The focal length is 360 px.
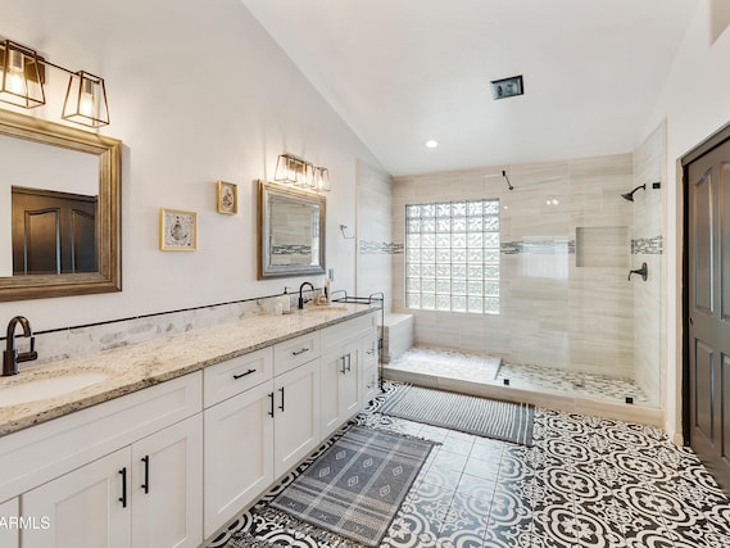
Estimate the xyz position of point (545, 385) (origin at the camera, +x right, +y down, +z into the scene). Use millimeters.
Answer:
(1738, 1071, 3408)

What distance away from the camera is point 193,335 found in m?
2.06

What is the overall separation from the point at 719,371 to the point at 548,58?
226 centimetres

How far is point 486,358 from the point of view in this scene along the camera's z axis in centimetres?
420

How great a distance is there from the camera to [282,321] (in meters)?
2.44

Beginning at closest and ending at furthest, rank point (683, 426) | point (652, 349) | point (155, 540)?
1. point (155, 540)
2. point (683, 426)
3. point (652, 349)

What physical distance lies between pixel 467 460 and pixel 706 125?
247 cm

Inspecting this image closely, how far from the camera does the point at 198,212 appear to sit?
223cm

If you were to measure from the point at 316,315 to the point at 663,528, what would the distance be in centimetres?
228

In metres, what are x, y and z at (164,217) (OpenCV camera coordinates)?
(-1.12, -0.32, 2.01)

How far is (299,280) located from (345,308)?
48 centimetres

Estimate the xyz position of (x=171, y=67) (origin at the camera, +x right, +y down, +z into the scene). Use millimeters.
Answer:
(-1104, -1178, 2043)

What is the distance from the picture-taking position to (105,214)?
1.75 m

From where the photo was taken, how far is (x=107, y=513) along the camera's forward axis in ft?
4.01

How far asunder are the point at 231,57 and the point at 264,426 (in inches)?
93.0

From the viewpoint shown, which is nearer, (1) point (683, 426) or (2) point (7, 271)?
(2) point (7, 271)

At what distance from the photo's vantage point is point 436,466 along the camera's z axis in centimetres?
229

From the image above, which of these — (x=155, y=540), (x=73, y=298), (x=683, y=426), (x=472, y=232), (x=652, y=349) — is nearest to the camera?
(x=155, y=540)

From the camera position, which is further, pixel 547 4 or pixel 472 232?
pixel 472 232

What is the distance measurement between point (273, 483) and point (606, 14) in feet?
11.1

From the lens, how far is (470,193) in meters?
4.39

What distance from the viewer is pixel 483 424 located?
283 centimetres

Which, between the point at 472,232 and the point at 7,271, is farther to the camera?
the point at 472,232
